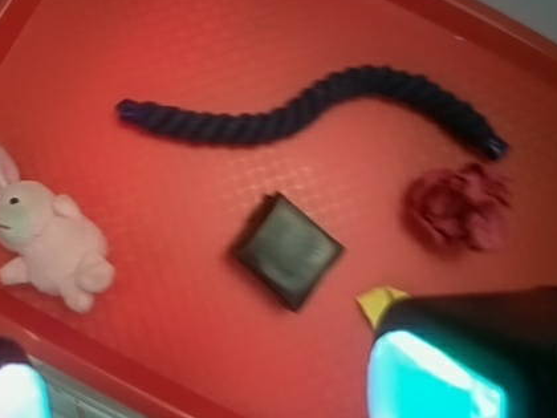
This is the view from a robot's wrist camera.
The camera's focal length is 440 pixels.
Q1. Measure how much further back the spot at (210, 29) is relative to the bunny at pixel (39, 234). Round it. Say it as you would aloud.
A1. six centimetres

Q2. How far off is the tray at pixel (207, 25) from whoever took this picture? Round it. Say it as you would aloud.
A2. twenty-five centimetres

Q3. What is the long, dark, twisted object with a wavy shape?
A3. a piece of rope

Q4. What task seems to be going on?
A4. picking up objects from a tray

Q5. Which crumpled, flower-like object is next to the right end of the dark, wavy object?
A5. the dark red one

